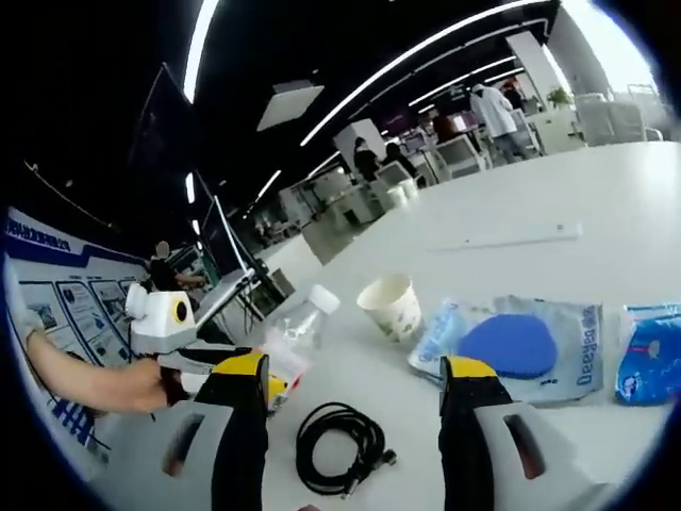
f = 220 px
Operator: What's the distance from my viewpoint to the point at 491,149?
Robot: 2.24 metres or so.
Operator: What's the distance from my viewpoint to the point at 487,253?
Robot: 0.34 metres or so.
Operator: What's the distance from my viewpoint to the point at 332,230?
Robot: 5.34 metres or so.
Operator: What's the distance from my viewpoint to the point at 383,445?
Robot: 0.16 metres or so.
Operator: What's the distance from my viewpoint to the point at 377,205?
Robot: 4.43 metres or so.
